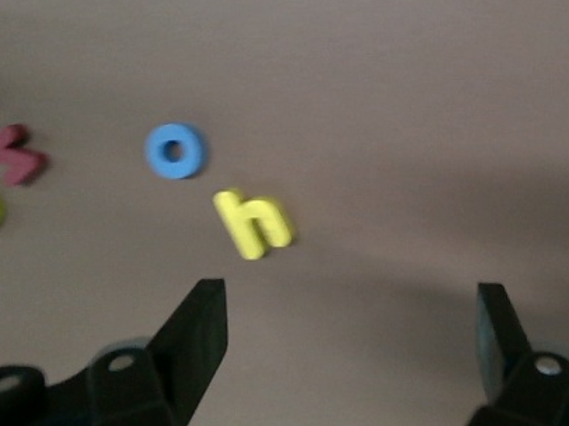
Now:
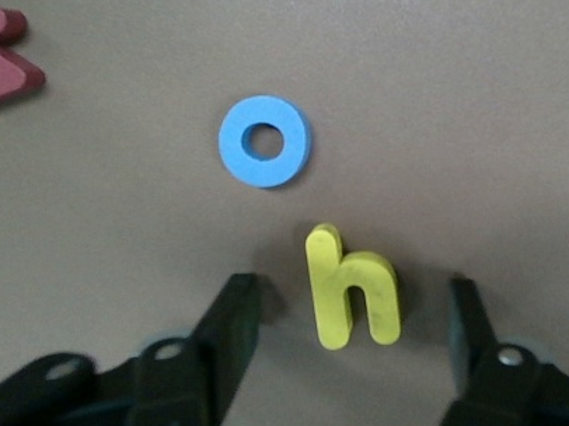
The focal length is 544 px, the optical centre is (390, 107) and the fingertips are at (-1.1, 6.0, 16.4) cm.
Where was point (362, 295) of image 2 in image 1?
[260, 222]
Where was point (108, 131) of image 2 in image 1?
[90, 174]
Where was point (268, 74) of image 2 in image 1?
[169, 109]
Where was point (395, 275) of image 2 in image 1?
[281, 205]
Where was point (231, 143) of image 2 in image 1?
[153, 157]
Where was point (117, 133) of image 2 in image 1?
[95, 174]
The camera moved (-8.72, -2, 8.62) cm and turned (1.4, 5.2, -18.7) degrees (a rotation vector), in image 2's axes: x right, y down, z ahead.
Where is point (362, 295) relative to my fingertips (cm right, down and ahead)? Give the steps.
In image 1: (260, 222)
Lens distortion: small
Without the rotation = (260, 222) rotated by (-1.4, -5.2, 18.7) degrees = (173, 182)
Disparity in x = 173 - 362 = -189 px
Pixels from centre = 173 - 390 = -217 px
Depth = (focal length * move right - pixels from centre * move ahead) / disparity = (544 * (-8.72) - (-217) * 8.62) / (-189) = (-4743.68 - (-1870.54)) / (-189) = -2873.14 / (-189) = 15.2 cm
Right of the camera = (x - centre x) * depth / focal length = (362 - 390) * 15.2 / 544 = -0.8 cm
Down from the camera = (y - centre y) * depth / focal length = (295 - 107) * 15.2 / 544 = 5.3 cm
From the fingertips = (right, down, depth) - fingertips = (-0.8, 5.3, 15.2) - (-1.1, 6.0, 16.4) = (0.3, -0.7, -1.2) cm
Between the fingers? yes
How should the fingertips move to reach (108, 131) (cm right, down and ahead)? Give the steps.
In image 1: (90, 174)
Lens distortion: small
Without the rotation = (90, 174) rotated by (-1.4, -5.2, 18.7) degrees = (14, 77)
Disparity in x = 14 - 108 = -94 px
Pixels from centre = 14 - 390 = -376 px
Depth = (focal length * move right - pixels from centre * move ahead) / disparity = (544 * (-8.72) - (-376) * 8.62) / (-94) = (-4743.68 - (-3241.12)) / (-94) = -1502.56 / (-94) = 16.0 cm
Right of the camera = (x - centre x) * depth / focal length = (108 - 390) * 16.0 / 544 = -8.3 cm
Down from the camera = (y - centre y) * depth / focal length = (131 - 107) * 16.0 / 544 = 0.7 cm
From the fingertips = (right, down, depth) - fingertips = (-8.3, 0.7, 16.0) - (-1.1, 6.0, 16.4) = (-7.2, -5.3, -0.4) cm
Between the fingers? no
